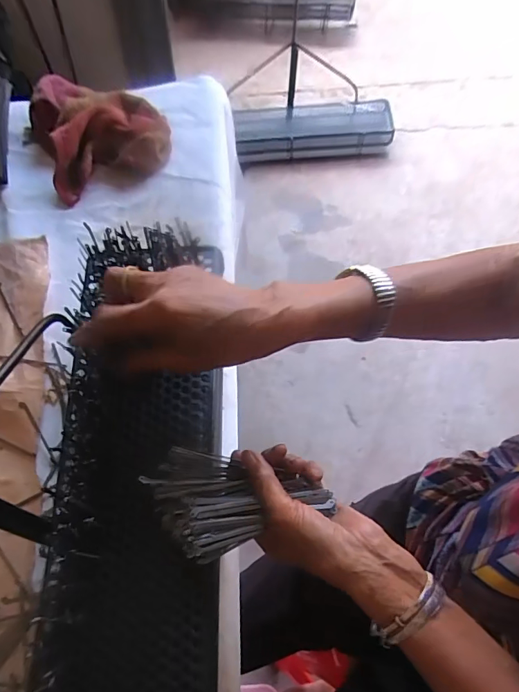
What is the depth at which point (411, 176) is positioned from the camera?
175.9 centimetres

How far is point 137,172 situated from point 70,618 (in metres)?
0.604

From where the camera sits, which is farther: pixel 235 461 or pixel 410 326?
pixel 410 326

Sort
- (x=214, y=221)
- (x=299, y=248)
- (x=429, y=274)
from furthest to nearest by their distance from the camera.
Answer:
(x=299, y=248), (x=214, y=221), (x=429, y=274)

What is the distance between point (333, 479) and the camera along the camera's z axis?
3.815 ft

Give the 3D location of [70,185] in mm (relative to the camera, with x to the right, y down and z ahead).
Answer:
(-276, -204, 707)

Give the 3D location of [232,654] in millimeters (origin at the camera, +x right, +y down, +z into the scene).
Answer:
(-25, 295, 351)

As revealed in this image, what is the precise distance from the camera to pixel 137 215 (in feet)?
2.248

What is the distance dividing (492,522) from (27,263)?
0.604m

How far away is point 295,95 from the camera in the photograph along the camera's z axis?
1931 millimetres

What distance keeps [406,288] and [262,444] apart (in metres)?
0.819

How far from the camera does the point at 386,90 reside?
2.213 meters

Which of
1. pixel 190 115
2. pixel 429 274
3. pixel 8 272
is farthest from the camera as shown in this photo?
pixel 190 115

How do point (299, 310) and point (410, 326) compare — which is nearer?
point (299, 310)

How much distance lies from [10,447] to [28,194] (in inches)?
15.80

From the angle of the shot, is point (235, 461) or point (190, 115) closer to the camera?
point (235, 461)

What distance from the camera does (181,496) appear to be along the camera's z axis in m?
0.335

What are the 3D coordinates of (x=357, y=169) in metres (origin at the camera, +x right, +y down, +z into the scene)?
(0.311, -0.518, 1.764)

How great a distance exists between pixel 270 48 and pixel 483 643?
2.677 m

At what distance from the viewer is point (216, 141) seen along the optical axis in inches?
31.00

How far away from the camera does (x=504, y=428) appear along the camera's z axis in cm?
117.1

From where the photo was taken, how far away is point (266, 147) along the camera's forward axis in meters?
1.793

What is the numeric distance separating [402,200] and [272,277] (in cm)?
53.2
